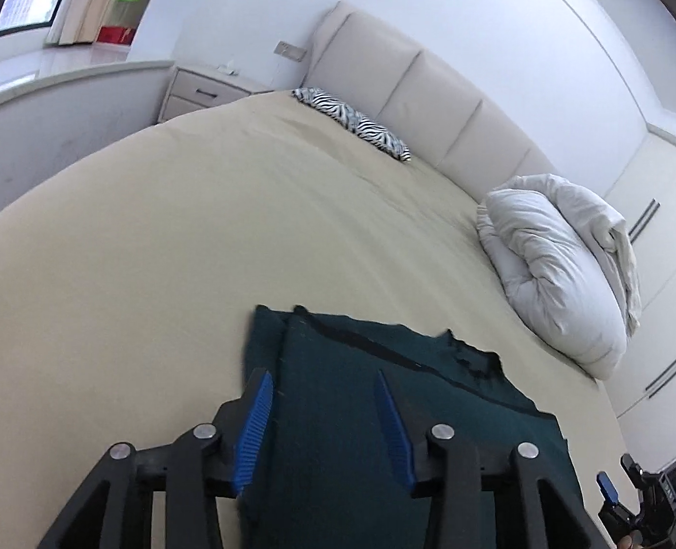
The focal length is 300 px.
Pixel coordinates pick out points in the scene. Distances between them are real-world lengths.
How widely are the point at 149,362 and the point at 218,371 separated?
0.142 feet

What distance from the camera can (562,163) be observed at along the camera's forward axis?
5.243 ft

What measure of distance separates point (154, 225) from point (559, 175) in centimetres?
226.0

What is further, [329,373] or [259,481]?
[329,373]

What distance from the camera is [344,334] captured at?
24.2 centimetres

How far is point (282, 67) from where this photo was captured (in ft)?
4.906

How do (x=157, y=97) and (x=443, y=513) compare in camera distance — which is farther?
(x=157, y=97)

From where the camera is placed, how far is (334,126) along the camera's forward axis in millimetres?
1058

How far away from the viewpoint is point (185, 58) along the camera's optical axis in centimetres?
138.5

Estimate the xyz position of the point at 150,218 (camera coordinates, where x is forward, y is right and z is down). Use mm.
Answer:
(225, -164, -53)

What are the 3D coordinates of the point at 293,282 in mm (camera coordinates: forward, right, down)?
(268, -40, 7)

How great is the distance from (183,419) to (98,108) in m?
1.470

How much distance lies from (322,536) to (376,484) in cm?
5.3

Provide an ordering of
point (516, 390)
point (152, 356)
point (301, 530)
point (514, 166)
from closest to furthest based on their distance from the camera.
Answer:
point (301, 530) < point (152, 356) < point (516, 390) < point (514, 166)

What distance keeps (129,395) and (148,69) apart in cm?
165.6

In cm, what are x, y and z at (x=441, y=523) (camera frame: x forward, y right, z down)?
(4.2, 2.2, 4.9)

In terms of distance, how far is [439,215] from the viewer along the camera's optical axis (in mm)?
839

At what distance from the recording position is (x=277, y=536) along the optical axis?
0.349ft

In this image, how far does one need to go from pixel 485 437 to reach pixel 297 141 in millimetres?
641

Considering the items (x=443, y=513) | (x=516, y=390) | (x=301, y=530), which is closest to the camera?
(x=443, y=513)

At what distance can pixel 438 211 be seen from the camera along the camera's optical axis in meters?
0.876

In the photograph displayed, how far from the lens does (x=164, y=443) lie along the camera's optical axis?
0.116 metres

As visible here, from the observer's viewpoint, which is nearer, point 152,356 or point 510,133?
point 152,356
